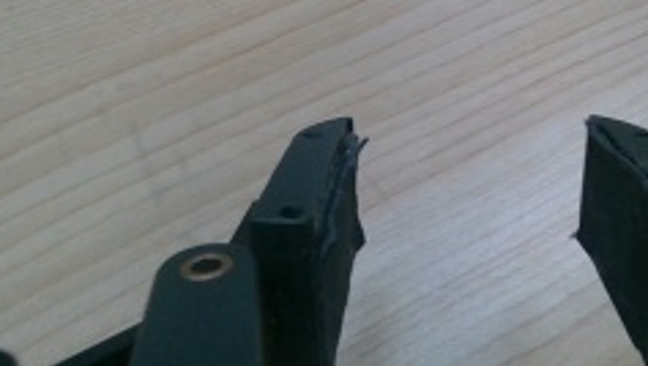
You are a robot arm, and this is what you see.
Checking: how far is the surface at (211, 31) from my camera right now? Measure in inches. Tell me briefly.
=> Looks like 7.3 inches.
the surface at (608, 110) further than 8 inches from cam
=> No
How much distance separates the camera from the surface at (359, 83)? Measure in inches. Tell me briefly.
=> 6.7 inches.
